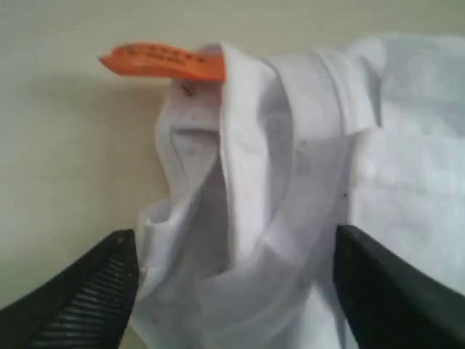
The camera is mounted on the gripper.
Prompt: How far across, left or right, is the small orange tag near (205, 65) from the jaws? A rough figure will do.
Response: Left: 1 centimeter.

Prompt: In the picture from the camera on the wrist, what's the up/down difference between the small orange tag and the gripper's direction line? A rough figure will do.
Response: Up: 6 centimeters.

